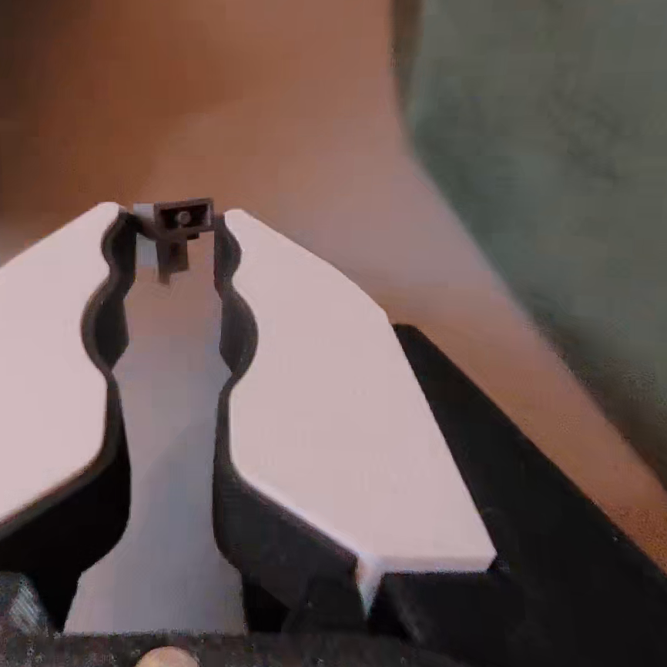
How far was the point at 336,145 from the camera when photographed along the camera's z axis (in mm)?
212

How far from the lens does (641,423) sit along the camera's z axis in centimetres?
18.8

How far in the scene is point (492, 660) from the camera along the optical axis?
0.210 feet

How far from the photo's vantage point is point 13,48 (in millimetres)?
196

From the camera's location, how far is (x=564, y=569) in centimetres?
7.3

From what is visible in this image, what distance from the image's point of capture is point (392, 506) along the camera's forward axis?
74mm
